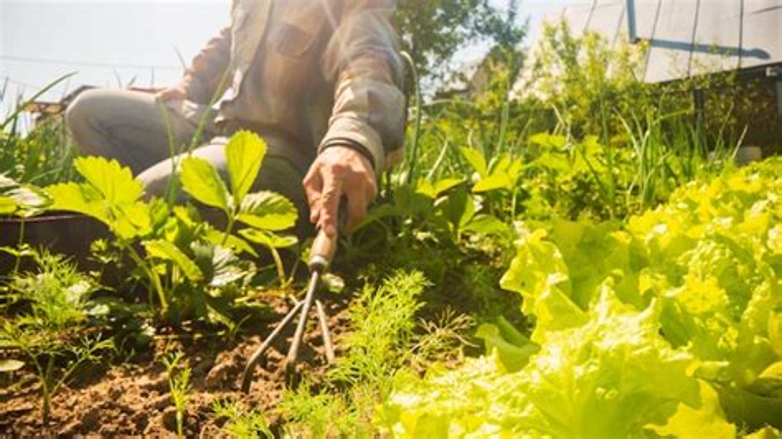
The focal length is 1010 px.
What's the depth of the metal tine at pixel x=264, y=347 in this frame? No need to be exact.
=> 42 inches.
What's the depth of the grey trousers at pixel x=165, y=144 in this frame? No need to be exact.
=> 87 inches.
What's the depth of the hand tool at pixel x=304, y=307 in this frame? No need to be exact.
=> 44 inches.
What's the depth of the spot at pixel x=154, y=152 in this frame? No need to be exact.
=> 87 inches.
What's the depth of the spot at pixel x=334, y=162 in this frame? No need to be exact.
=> 52 inches.
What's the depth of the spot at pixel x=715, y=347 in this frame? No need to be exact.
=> 33 inches.
